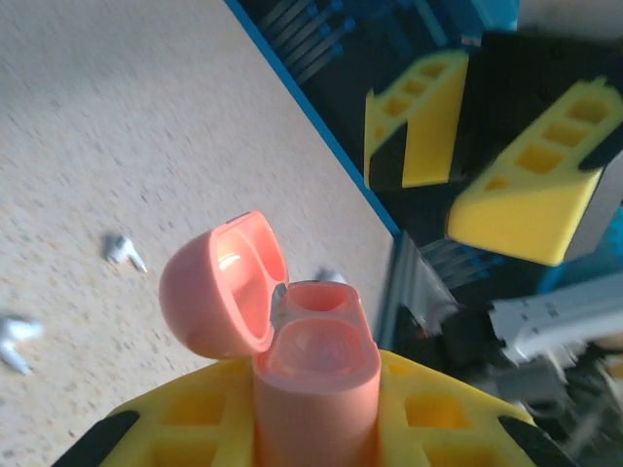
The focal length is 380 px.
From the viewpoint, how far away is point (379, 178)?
0.144 metres

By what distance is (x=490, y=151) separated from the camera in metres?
0.182

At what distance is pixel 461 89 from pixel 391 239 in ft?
1.895

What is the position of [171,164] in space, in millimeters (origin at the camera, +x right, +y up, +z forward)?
(-135, 66, 367)

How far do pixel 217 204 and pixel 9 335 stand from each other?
217 mm

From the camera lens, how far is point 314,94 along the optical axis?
699 mm

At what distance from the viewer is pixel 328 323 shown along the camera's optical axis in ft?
0.252

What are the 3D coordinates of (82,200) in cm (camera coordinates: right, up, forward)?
(-17.2, 2.4, 28.2)

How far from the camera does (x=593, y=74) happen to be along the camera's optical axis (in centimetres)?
12.1

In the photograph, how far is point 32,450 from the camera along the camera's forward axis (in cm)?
20.3

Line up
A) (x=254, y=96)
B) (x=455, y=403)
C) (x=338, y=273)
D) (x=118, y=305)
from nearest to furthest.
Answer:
(x=455, y=403)
(x=118, y=305)
(x=338, y=273)
(x=254, y=96)

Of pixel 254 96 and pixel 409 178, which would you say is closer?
pixel 409 178

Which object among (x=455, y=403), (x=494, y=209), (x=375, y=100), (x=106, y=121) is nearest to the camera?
(x=455, y=403)

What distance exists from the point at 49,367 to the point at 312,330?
0.225m

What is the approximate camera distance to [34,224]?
250 millimetres

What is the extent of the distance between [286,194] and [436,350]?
0.941 feet

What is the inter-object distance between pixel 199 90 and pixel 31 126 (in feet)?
0.683

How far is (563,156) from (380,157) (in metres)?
0.057

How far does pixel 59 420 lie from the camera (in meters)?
0.217

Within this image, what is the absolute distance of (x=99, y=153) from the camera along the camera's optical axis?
311mm

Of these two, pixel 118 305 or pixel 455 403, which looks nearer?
pixel 455 403

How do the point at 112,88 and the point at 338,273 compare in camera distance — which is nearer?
the point at 112,88

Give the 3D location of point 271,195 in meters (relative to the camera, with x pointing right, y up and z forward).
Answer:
(-0.050, 0.047, 0.475)
